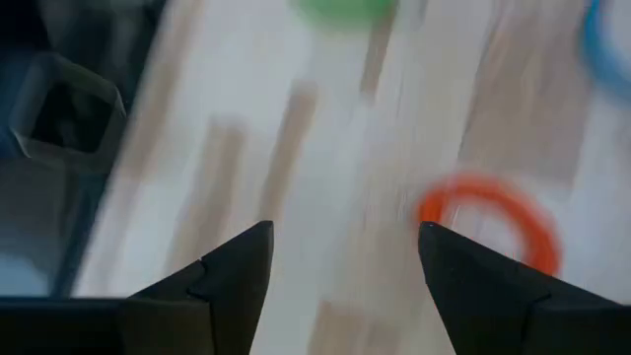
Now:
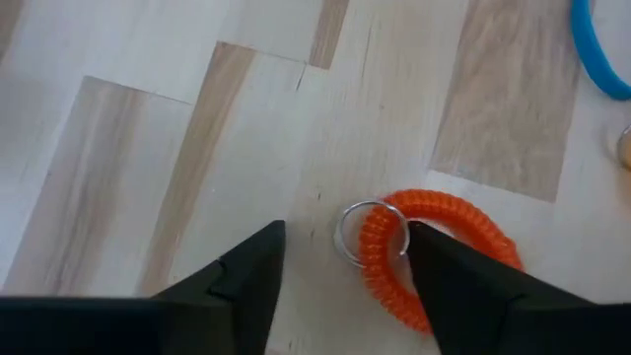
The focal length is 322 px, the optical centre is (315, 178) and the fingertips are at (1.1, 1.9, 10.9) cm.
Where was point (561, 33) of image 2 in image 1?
[577, 58]
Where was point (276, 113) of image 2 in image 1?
[335, 135]
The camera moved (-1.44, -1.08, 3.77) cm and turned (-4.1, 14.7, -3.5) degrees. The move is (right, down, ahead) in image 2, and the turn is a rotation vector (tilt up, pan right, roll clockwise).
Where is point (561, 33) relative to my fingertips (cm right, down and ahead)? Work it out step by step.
Match in image 1: (577, 58)
Lens distortion: small
With the camera's turn undone = (577, 58) rotated by (4.1, -14.7, 3.5) degrees = (472, 64)
Parallax in x = 472 - 561 = -89 px
Pixels from centre = 472 - 315 = 157 px
Depth = (focal length * move right - pixels from centre * move ahead) / parallax = (322 * (-1.44) - 157 * 3.77) / (-89) = (-463.68 - 591.89) / (-89) = -1055.57 / (-89) = 11.9 cm
Right of the camera ~ 9.2 cm
Down from the camera ~ -5.5 cm
From the fingertips = (right, down, depth) - fingertips = (9.2, -5.5, 11.9) - (1.1, 1.9, 10.9) = (8.1, -7.4, 1.0) cm
If I closed now, would that point be between the fingertips? no
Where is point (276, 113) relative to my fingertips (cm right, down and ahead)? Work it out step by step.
Match in image 1: (335, 135)
Lens distortion: small
With the camera's turn undone = (335, 135) rotated by (4.1, -14.7, 3.5) degrees = (255, 109)
Parallax in x = 255 - 276 = -21 px
Pixels from centre = 255 - 315 = -60 px
Depth = (focal length * move right - pixels from centre * move ahead) / parallax = (322 * (-1.44) - (-60) * 3.77) / (-21) = (-463.68 - (-226.2)) / (-21) = -237.48 / (-21) = 11.3 cm
Right of the camera = (x - centre x) * depth / focal length = (276 - 315) * 11.3 / 322 = -1.4 cm
Down from the camera = (y - centre y) * depth / focal length = (113 - 178) * 11.3 / 322 = -2.3 cm
From the fingertips = (right, down, depth) - fingertips = (-1.4, -2.3, 11.3) - (1.1, 1.9, 10.9) = (-2.5, -4.2, 0.4) cm
If I closed now, would that point be between the fingertips? no
